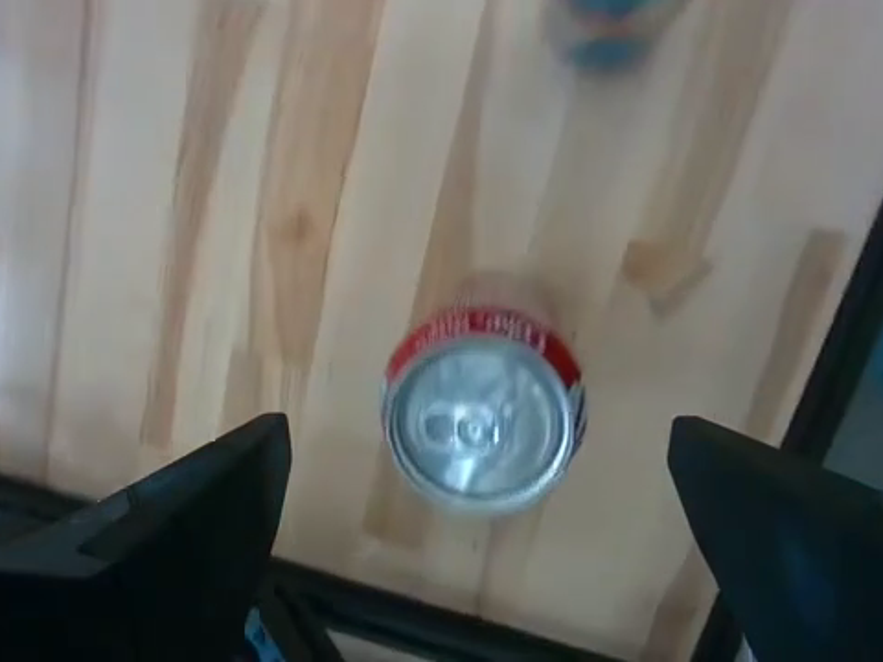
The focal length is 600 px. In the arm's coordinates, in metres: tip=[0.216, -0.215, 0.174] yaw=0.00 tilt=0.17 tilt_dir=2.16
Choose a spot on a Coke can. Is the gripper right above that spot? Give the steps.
Coke can: at (484, 388)
Going straight down, the gripper lands at: (484, 360)
Error right in the picture ≈ 0.000 m
Error up in the picture ≈ -0.008 m
Picture right, in the arm's axes = (cos(yaw), sin(yaw)) = (cos(0.00), sin(0.00)) = (1.000, 0.000)
Picture up, in the arm's axes = (-sin(yaw), cos(yaw)) = (0.000, 1.000)
Move = error right × picture right + error up × picture up = 0.000 × (1.000, 0.000) + (-0.008) × (0.000, 1.000) = (0.000, -0.008) m
Target = tip + move = (0.216, -0.215) + (0.000, -0.008) = (0.216, -0.223) m
Length of the move = √(0.000² + (-0.008)²) = 0.008 m
Lined up (within 0.02 m)? 0.008 < 0.02, so yes
